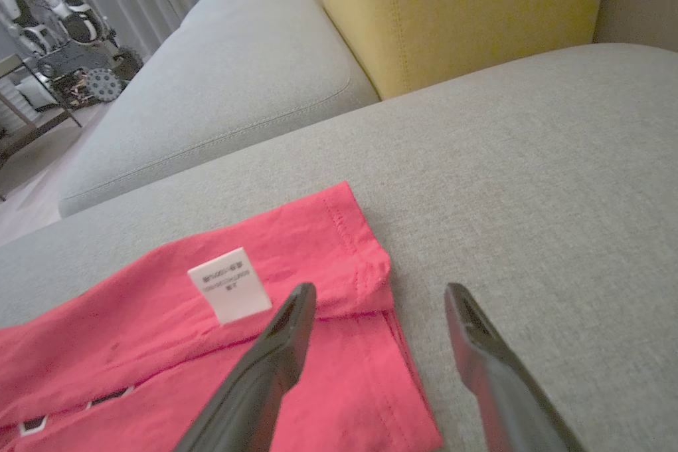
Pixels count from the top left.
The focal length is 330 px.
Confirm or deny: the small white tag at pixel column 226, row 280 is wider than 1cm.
Yes

